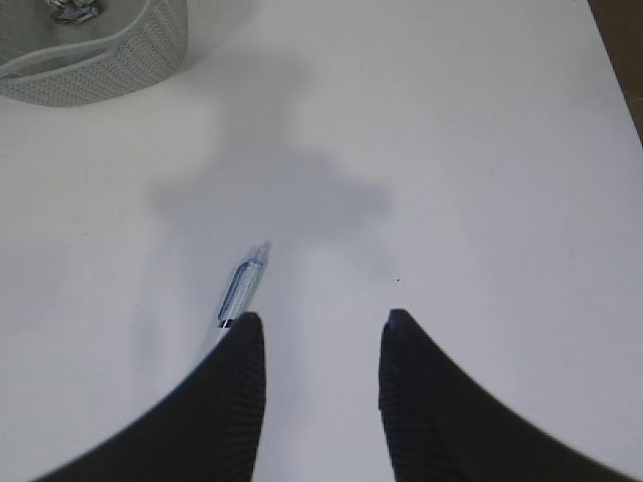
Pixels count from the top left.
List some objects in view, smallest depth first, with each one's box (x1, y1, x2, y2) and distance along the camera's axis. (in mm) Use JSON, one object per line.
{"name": "gray woven basket", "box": [0, 0, 188, 106], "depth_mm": 308}
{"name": "clear plastic pen", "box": [198, 243, 269, 362], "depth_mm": 350}

